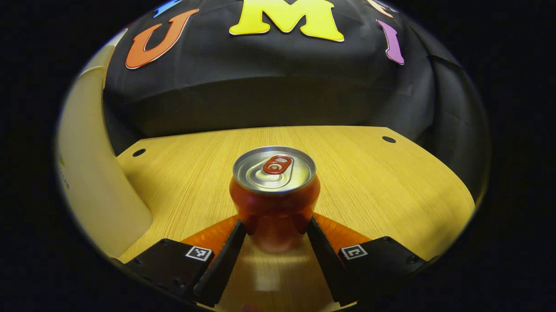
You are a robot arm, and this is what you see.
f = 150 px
Please tell me the depth of the point at <374, 71> as seen from the camera. In inches, please. Roughly is fine. -> 14
Which of the point at <187, 162> and the bench at <389, 185> is at the greater distance from the camera? -> point at <187, 162>
Of the two, the pop can at <274, 196> and the point at <222, 175>, which one is farther back? -> point at <222, 175>
distance from camera to the point at <156, 182>? In inches, please. Roughly is fine. -> 9
If you stretched a string from the point at <156, 182> straight to the bench at <389, 185>, how long would it be? In inches, please. Roughly is fine. -> 19
How much distance separates the camera from the point at <298, 65>? In inches, please. Roughly is fine. -> 13
What's the depth to the point at <293, 61>? In inches, please. Roughly is fine. -> 13
depth from camera for the point at <169, 98>
In inches, please. Roughly is fine. -> 13
